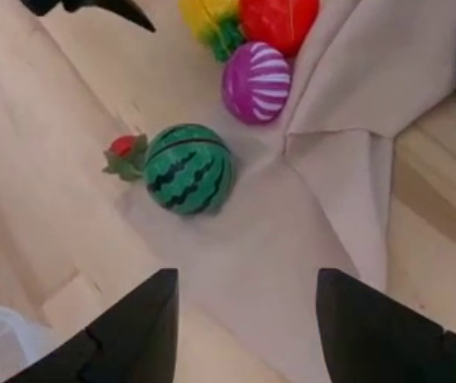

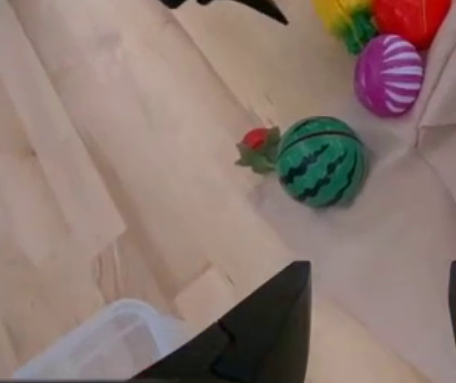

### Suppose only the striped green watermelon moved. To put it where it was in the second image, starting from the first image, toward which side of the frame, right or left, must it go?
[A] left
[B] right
B

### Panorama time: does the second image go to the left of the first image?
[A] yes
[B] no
A

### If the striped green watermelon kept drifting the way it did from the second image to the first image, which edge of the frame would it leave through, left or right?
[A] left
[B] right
A

